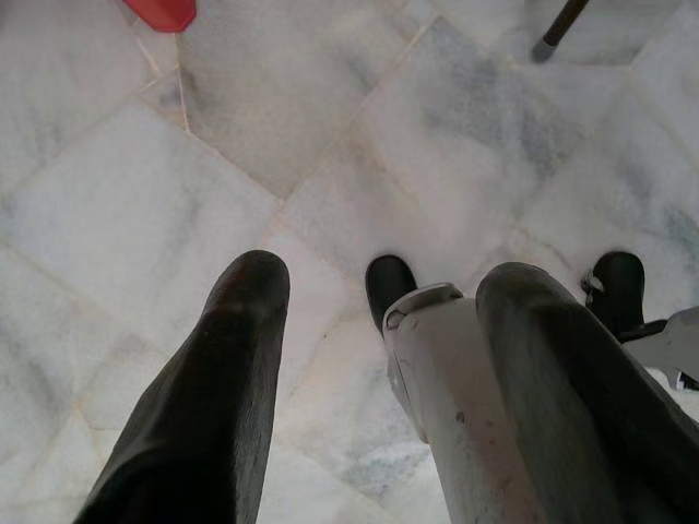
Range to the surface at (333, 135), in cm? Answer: Roughly 62.5 cm
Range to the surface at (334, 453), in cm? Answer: Roughly 64.8 cm
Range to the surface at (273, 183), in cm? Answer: Roughly 63.0 cm
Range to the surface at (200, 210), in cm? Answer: Roughly 63.5 cm
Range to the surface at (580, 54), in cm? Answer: Roughly 61.1 cm
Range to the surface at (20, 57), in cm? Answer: Roughly 63.0 cm
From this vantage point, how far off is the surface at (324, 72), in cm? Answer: Roughly 62.0 cm
